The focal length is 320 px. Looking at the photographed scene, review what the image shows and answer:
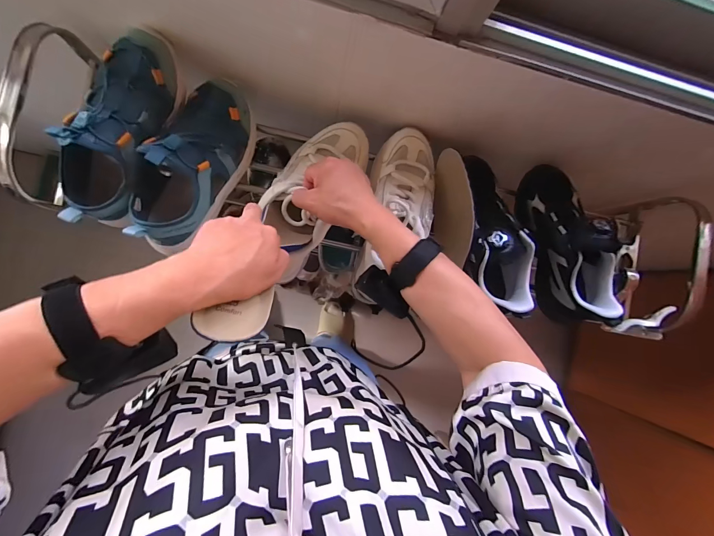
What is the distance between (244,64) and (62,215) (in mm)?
404

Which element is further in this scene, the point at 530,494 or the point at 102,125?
the point at 102,125

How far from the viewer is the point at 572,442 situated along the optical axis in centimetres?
25.4

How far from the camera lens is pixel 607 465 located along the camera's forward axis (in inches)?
49.27

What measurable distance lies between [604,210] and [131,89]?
908 millimetres

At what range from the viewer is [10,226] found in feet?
3.966

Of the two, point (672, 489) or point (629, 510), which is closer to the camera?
point (672, 489)

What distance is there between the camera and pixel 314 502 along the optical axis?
0.645ft

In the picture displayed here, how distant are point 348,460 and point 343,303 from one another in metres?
0.999

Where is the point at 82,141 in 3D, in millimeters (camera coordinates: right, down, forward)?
(-298, -138, 348)

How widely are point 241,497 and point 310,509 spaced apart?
4.4 centimetres

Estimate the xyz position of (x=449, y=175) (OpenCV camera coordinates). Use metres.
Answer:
(0.137, -0.137, 0.476)

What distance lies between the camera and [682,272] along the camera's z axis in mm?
511

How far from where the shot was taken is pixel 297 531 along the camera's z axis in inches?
6.64

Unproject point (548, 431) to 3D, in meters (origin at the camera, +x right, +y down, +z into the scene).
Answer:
(0.150, 0.128, 0.251)

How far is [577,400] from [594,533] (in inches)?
57.66

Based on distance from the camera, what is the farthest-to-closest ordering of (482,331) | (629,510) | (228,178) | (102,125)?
(629,510)
(228,178)
(102,125)
(482,331)

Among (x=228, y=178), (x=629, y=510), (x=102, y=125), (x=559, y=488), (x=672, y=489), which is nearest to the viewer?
(x=559, y=488)

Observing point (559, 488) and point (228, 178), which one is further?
point (228, 178)

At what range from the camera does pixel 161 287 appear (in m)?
0.241

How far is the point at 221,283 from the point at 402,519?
20.8 centimetres

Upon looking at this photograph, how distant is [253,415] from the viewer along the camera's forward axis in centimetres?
23.2

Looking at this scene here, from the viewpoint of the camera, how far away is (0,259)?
47.48 inches
